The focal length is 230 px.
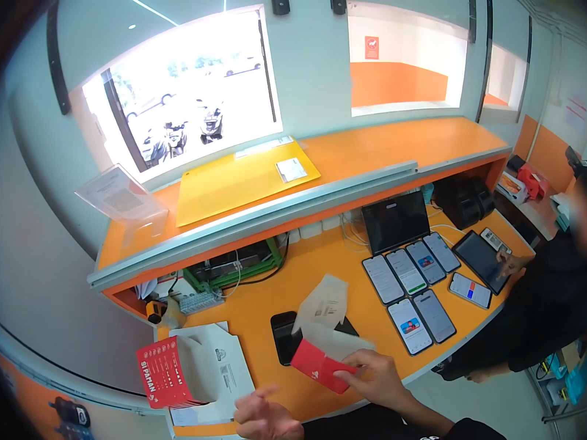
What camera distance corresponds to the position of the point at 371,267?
0.659 metres

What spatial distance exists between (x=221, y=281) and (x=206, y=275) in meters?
0.054

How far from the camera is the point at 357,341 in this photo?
1.514ft

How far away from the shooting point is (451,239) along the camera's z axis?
0.670 meters

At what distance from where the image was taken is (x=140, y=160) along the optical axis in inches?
72.40

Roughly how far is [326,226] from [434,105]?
70.5 cm

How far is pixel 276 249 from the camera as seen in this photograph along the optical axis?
0.652 metres

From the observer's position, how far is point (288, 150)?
0.589m

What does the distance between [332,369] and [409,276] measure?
437mm

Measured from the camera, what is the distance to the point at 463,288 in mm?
534

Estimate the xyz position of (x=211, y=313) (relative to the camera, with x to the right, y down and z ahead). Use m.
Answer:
(-0.264, 0.289, 0.629)

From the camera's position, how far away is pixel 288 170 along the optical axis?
1.729 feet

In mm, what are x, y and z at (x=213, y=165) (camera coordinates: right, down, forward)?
(-224, -152, 588)

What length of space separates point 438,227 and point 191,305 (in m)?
0.895

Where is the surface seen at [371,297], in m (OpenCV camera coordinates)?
(0.220, 0.224, 0.589)

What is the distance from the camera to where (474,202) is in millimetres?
669

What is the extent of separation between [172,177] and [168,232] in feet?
0.651

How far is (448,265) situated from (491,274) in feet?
0.590
